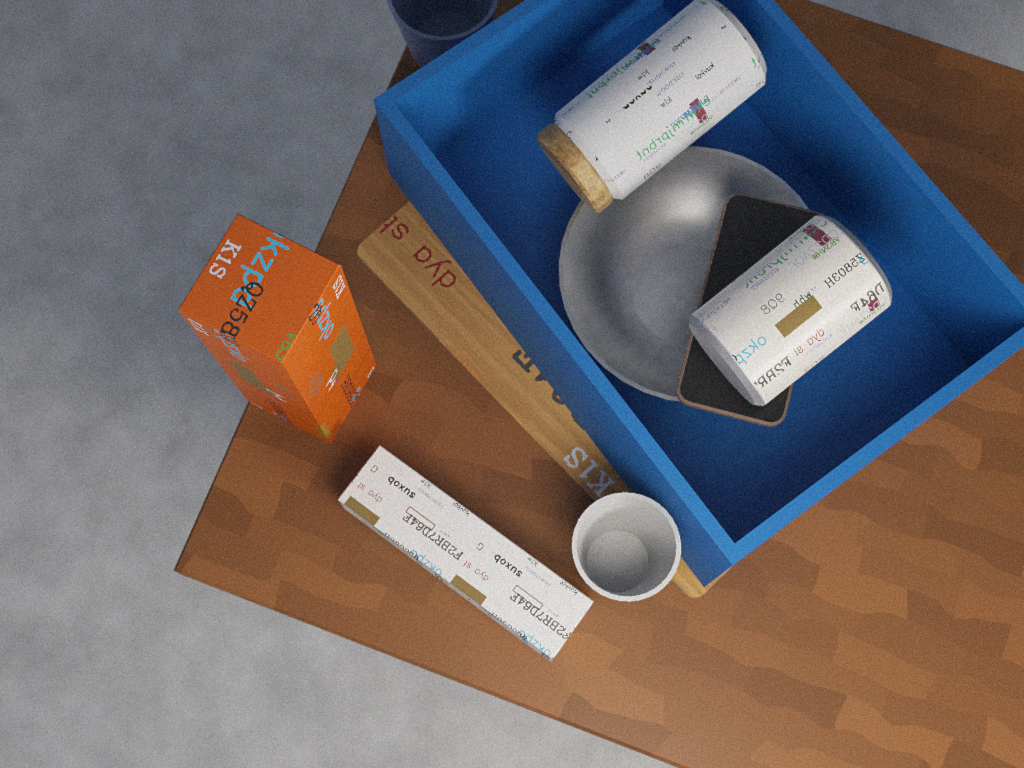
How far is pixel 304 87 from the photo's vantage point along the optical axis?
5.583 feet

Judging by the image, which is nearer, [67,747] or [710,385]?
[710,385]

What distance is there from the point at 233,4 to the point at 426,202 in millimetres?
924

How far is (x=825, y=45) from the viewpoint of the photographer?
1025 millimetres

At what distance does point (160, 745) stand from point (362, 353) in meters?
0.781

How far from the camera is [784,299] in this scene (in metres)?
0.817

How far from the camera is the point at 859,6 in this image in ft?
5.687

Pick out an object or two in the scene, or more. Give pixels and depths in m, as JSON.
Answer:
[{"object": "cup", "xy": [626, 546], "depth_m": 0.920}]

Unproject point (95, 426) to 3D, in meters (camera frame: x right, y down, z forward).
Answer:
(-0.495, 0.051, 1.586)

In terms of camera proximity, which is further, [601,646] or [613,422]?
[601,646]

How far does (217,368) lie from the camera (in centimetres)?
160.5

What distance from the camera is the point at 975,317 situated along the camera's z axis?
90.5cm

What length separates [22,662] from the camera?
1514 millimetres

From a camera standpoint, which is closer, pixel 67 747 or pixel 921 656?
pixel 921 656

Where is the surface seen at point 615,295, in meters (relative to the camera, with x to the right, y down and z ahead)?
(0.075, -0.064, 0.963)

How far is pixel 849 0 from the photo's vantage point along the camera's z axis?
1.736 metres

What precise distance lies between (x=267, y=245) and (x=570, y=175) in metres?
0.221

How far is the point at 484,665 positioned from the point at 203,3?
1141 mm
